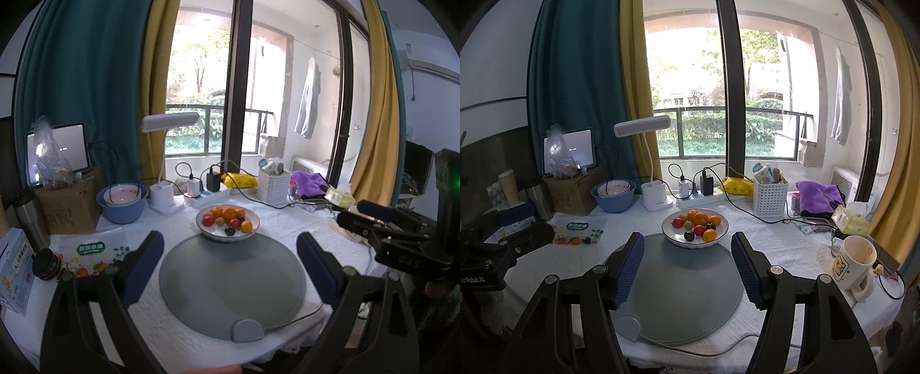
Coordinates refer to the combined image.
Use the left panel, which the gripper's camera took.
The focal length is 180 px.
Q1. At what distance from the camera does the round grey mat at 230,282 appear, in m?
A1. 0.318 m

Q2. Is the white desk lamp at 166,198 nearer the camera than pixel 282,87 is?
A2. yes

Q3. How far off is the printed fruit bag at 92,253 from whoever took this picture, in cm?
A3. 31.1 cm

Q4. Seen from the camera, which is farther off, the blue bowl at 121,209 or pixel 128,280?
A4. the blue bowl at 121,209

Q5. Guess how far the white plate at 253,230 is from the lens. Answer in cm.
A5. 45.4 cm

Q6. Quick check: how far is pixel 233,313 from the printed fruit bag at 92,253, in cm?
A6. 35.1 cm

